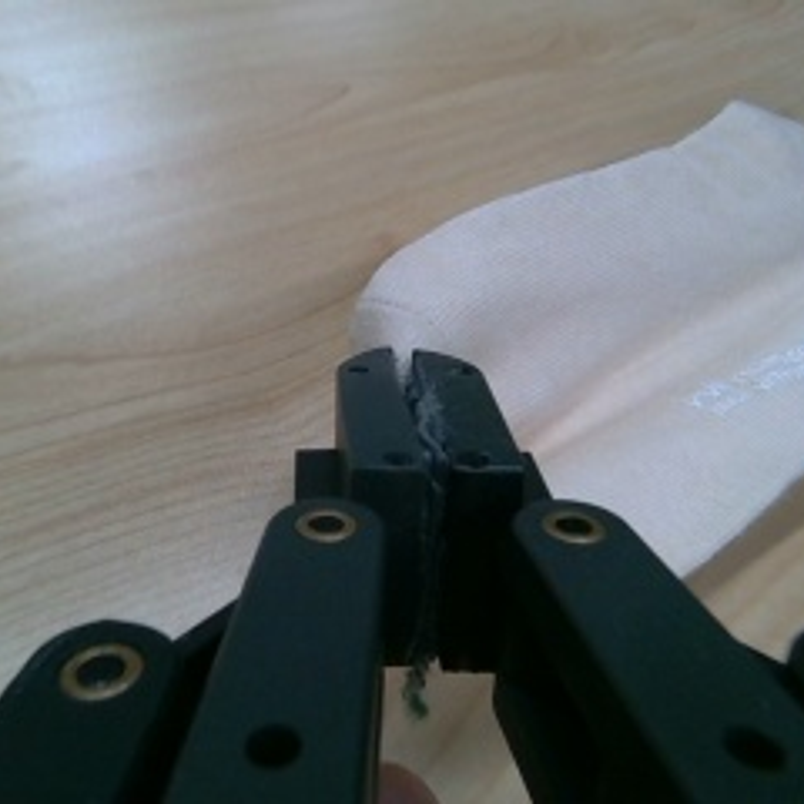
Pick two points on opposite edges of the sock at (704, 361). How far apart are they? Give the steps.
Real size: about 7.2 cm
Endpoints: (624, 163), (763, 505)
Size in the image = sqrt((763 - 624)^2 + (505 - 163)^2) = 369 px
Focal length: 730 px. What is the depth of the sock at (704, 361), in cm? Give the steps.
Distance = focal length * real size / size in the image = 730 * 7.2 / 369 = 14.2 cm
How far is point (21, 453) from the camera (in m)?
0.139
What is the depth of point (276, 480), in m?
0.145
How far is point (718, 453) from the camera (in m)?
0.141
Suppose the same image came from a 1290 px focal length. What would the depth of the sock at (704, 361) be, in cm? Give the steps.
Distance = focal length * real size / size in the image = 1290 * 7.2 / 369 = 25.2 cm
